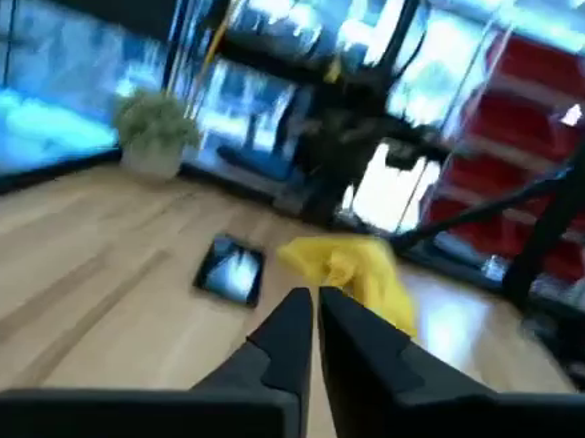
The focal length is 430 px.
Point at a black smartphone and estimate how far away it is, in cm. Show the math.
Position in the image: (228, 278)
Opposite edges: (204, 258), (260, 280)
Size in the image = √((260 − 204)² + (280 − 258)²) = 60 px
Real size ≈ 7.6 cm
Depth = focal length × real size ÷ size in the image = 430 × 7.6 ÷ 60 = 54.5 cm
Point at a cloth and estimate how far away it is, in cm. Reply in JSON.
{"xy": [345, 262], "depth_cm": 56.8}
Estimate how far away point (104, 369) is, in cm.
34.0
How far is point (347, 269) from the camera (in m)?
0.562
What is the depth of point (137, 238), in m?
0.557
